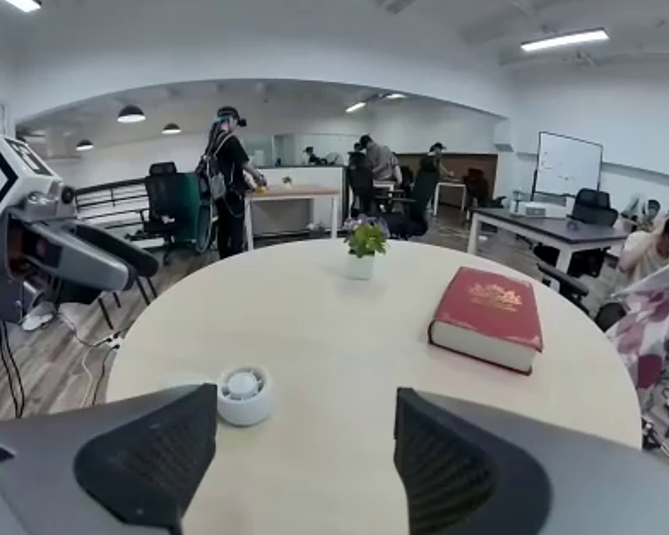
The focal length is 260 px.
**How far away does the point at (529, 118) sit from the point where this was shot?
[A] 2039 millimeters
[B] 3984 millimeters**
B

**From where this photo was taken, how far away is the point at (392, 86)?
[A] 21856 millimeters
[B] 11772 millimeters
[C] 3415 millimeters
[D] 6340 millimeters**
C

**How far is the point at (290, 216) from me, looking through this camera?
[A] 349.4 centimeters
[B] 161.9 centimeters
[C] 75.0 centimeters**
A

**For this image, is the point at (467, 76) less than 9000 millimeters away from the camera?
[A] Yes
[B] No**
A

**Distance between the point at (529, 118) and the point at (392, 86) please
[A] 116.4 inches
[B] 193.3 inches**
A

